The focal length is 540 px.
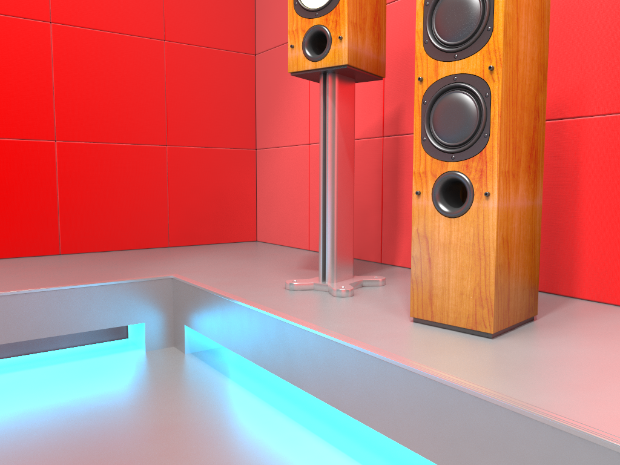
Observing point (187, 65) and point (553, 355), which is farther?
point (187, 65)

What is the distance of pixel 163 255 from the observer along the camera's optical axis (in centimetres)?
239

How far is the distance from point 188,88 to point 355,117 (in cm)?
94

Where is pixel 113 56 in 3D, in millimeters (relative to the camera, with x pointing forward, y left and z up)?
(2450, 896, 802)

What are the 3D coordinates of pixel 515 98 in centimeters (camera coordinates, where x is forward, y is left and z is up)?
(111, -42, 28)

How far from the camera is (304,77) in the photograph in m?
1.61

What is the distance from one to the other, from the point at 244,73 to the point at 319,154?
1440 millimetres

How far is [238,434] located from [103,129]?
1722 mm

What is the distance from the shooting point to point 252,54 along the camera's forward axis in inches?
113

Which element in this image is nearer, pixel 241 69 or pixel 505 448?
pixel 505 448

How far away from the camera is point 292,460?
3.64 ft

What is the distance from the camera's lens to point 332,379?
3.70ft

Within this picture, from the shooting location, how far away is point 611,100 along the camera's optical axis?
1.40 meters

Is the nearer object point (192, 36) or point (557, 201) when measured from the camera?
point (557, 201)

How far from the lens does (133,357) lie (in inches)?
69.3

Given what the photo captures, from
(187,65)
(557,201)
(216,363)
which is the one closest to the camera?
(557,201)

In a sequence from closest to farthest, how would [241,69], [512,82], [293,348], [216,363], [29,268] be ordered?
[512,82] → [293,348] → [216,363] → [29,268] → [241,69]

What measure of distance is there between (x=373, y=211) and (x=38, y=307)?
125 cm

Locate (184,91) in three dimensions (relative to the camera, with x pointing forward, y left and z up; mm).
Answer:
(2655, 621, 696)

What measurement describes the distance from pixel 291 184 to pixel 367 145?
1.91 feet

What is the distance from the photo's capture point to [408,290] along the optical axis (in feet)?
5.30

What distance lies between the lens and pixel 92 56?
94.4 inches

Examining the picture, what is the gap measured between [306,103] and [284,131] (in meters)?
0.22
